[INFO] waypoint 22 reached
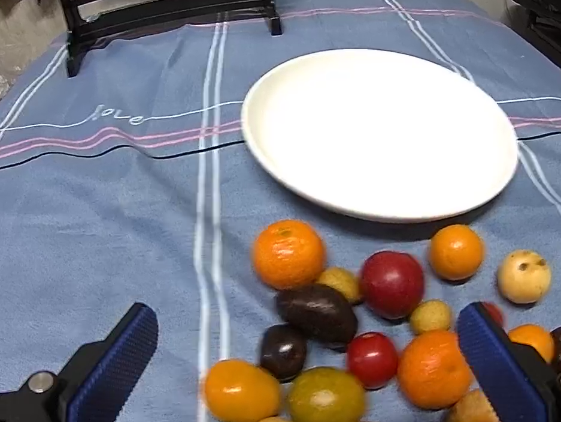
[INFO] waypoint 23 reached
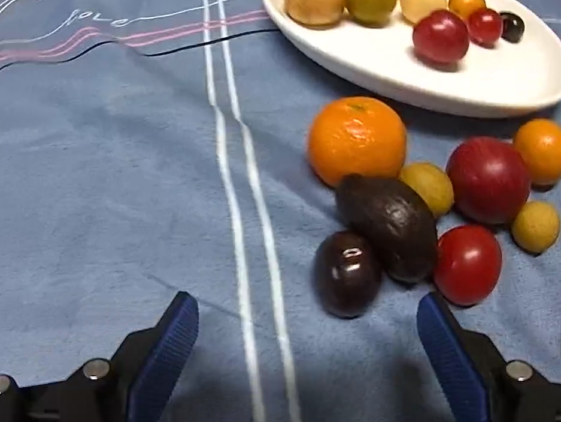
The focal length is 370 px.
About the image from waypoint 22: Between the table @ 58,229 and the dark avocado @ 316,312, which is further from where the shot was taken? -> the table
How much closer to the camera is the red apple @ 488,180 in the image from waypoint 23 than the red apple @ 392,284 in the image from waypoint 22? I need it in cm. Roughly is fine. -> 6 cm
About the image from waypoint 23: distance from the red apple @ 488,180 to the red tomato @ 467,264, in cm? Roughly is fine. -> 4 cm
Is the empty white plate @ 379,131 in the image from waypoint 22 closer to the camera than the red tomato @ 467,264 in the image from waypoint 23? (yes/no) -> no
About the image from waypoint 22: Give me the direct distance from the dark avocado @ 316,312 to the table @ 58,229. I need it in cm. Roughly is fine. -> 23 cm
